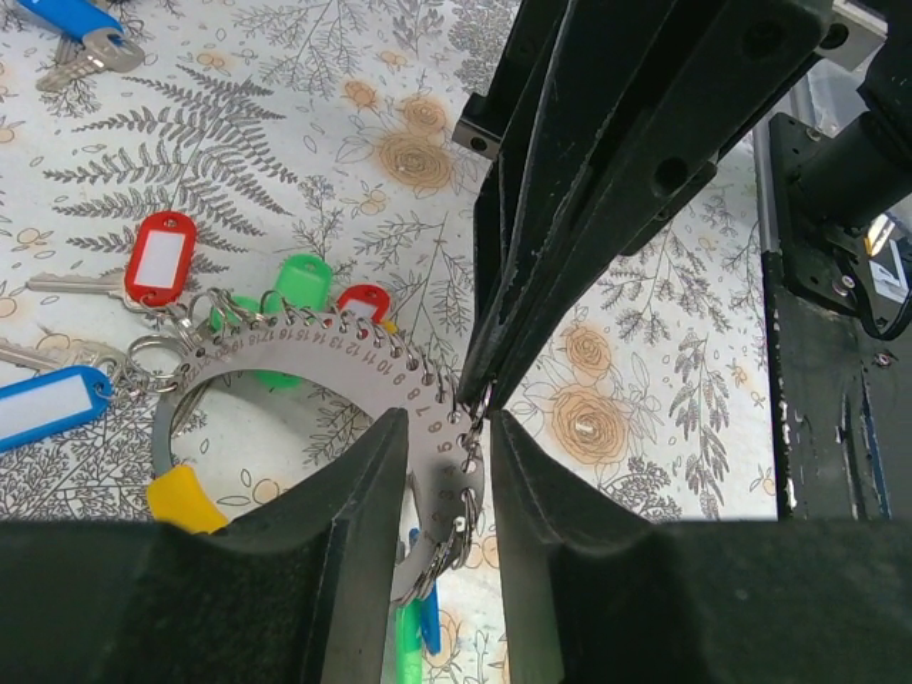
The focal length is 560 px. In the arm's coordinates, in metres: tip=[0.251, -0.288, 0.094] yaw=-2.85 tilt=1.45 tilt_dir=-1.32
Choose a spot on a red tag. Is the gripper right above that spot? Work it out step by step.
Red tag: pixel (166, 238)
Where the gripper would land: (426, 445)
Offset right in the image ≈ -0.103 m
Offset up in the image ≈ 0.101 m
Image right, in the arm's axes = (cos(yaw), sin(yaw)) = (cos(-2.85), sin(-2.85)) = (-0.958, -0.287)
Image up, in the arm's axes = (-sin(yaw), cos(yaw)) = (0.287, -0.958)
Move = offset right · image right + offset up · image up = -0.103 · (-0.958, -0.287) + 0.101 · (0.287, -0.958) = (0.128, -0.067) m
Goal = tip + move = (0.251, -0.288) + (0.128, -0.067) = (0.379, -0.355) m
Length of the move = √(0.128² + (-0.067)²) = 0.144 m
Lined up (within 0.02 m)? 0.144 ≥ 0.02, so no
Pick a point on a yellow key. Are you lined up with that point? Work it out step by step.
Yellow key: pixel (178, 502)
Where the gripper would land: (426, 445)
Offset right in the image ≈ -0.071 m
Offset up in the image ≈ -0.009 m
Image right, in the arm's axes = (cos(yaw), sin(yaw)) = (cos(-2.85), sin(-2.85)) = (-0.958, -0.287)
Image up, in the arm's axes = (-sin(yaw), cos(yaw)) = (0.287, -0.958)
Move = offset right · image right + offset up · image up = -0.071 · (-0.958, -0.287) + (-0.009) · (0.287, -0.958) = (0.065, 0.029) m
Goal = tip + move = (0.251, -0.288) + (0.065, 0.029) = (0.316, -0.259) m
Length of the move = √(0.065² + 0.029²) = 0.071 m
Lined up (within 0.02 m)? 0.071 ≥ 0.02, so no
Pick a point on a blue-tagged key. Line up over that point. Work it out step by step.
Blue-tagged key: pixel (49, 405)
Where the gripper would land: (426, 445)
Offset right in the image ≈ -0.122 m
Offset up in the image ≈ 0.023 m
Image right, in the arm's axes = (cos(yaw), sin(yaw)) = (cos(-2.85), sin(-2.85)) = (-0.958, -0.287)
Image up, in the arm's axes = (-sin(yaw), cos(yaw)) = (0.287, -0.958)
Move = offset right · image right + offset up · image up = -0.122 · (-0.958, -0.287) + 0.023 · (0.287, -0.958) = (0.123, 0.013) m
Goal = tip + move = (0.251, -0.288) + (0.123, 0.013) = (0.374, -0.275) m
Length of the move = √(0.123² + 0.013²) = 0.124 m
Lined up before the move (within 0.02 m)? 0.124 ≥ 0.02, so no
